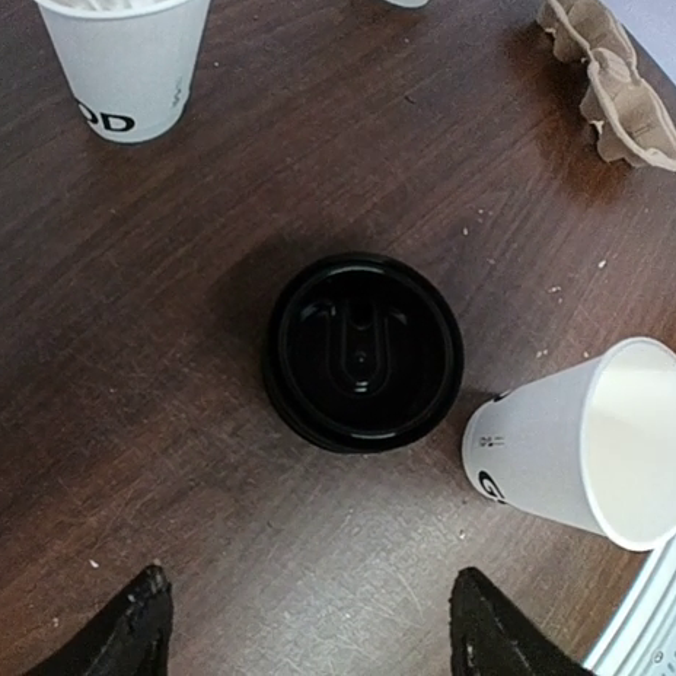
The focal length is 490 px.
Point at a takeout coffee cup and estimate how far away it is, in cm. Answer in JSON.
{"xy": [622, 446], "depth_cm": 19.7}
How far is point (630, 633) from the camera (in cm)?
26.5
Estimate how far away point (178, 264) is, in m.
0.24
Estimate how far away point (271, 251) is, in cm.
25.9
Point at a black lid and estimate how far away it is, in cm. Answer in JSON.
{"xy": [363, 348], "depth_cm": 22.6}
